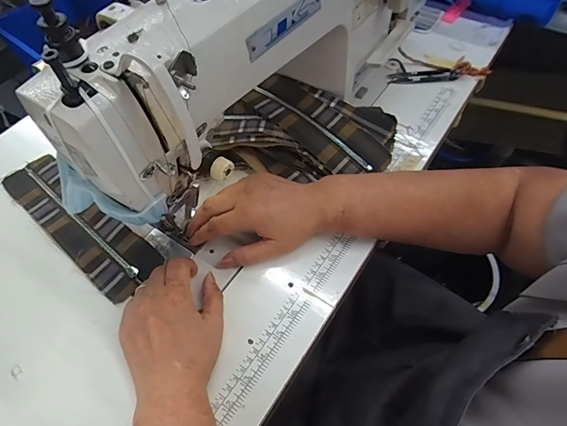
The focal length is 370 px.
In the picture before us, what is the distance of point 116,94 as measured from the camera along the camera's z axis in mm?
243

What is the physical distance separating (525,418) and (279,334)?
0.202 meters

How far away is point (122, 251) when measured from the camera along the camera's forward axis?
418mm

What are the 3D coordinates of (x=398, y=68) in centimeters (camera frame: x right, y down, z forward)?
(17.6, -22.1, 57.1)

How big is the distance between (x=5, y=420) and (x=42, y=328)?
0.274 ft

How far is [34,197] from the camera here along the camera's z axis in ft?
1.533

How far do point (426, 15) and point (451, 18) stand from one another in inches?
1.73

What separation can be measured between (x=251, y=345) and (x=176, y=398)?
86mm

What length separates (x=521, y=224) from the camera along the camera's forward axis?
0.350 m

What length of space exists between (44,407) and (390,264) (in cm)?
48.0

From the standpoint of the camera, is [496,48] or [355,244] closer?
[355,244]

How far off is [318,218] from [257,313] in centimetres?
11.4

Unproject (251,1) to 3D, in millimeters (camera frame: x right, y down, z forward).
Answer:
(-26, -170, 301)

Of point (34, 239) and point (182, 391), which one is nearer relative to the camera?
point (182, 391)

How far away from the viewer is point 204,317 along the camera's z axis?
34.8 centimetres

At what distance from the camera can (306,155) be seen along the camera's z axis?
18.02 inches

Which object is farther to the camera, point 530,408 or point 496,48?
point 496,48

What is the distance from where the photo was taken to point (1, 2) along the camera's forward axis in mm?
1324

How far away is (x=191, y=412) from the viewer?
0.958ft

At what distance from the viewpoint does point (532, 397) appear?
0.247 metres

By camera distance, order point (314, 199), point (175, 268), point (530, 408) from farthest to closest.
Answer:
point (314, 199) > point (175, 268) > point (530, 408)

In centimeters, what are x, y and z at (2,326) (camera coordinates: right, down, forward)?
(-28.9, 11.6, 38.5)

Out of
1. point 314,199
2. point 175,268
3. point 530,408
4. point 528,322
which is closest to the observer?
point 530,408
